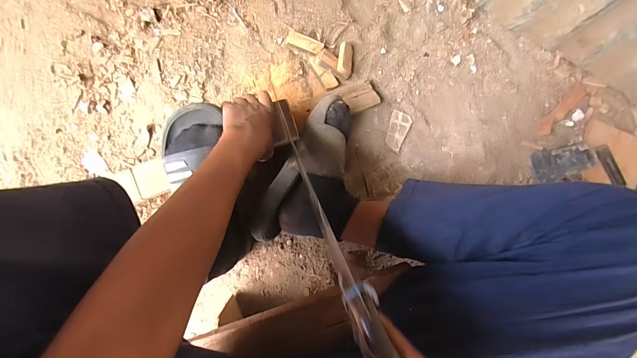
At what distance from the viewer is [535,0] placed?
1.784 feet

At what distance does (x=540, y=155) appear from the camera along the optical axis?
596 millimetres

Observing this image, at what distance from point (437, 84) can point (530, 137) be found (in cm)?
22.0

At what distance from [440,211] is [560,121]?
0.441 metres

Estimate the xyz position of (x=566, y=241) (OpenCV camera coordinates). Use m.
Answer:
(0.252, 0.064, 0.306)

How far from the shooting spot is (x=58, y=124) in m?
0.549

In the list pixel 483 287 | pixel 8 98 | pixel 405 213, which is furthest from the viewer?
pixel 8 98

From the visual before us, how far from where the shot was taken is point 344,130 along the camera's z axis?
1.631 ft

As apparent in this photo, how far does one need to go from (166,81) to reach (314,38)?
284mm

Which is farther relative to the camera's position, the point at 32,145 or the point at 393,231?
the point at 32,145

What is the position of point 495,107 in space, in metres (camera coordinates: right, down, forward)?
(0.361, -0.145, 0.613)

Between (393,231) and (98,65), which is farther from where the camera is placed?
(98,65)

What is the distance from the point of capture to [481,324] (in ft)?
1.062

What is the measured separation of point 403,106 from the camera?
59.1cm

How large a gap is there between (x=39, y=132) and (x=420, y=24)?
0.755 meters

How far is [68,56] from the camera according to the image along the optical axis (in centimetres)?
54.3

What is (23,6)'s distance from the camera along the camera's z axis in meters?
0.538

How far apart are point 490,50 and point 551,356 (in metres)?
0.548

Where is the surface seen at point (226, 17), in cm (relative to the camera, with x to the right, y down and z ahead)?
(-17.4, -30.4, 56.5)

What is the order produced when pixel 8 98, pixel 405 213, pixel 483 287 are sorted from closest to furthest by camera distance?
pixel 483 287 → pixel 405 213 → pixel 8 98

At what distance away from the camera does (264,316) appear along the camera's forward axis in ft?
1.333

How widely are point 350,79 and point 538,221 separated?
396 millimetres

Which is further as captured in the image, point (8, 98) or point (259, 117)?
point (8, 98)
